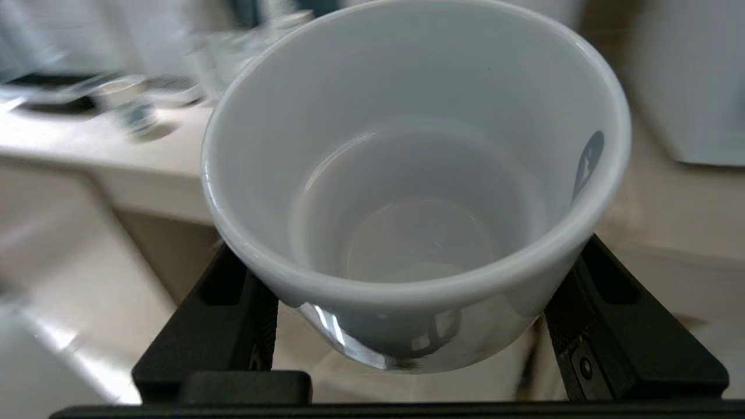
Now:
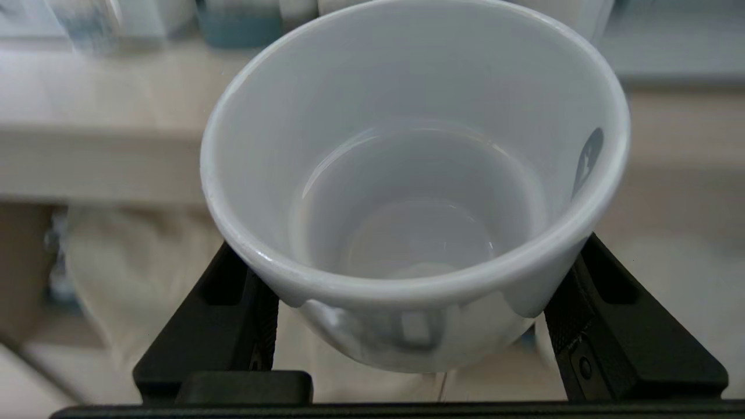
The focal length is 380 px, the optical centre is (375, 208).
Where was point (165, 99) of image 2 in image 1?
hidden
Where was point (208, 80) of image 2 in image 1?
hidden
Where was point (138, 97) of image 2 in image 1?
hidden
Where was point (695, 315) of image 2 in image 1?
out of view
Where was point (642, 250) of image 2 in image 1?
out of view
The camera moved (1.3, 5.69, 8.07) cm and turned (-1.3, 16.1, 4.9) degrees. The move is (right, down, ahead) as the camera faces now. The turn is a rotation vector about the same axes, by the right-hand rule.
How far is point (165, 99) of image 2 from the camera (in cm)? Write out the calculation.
Same point in image 1: hidden, so can't triangulate
Depth ≈ 42.0 cm
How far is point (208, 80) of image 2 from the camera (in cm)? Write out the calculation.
Same point in image 1: hidden, so can't triangulate
Depth ≈ 46.1 cm
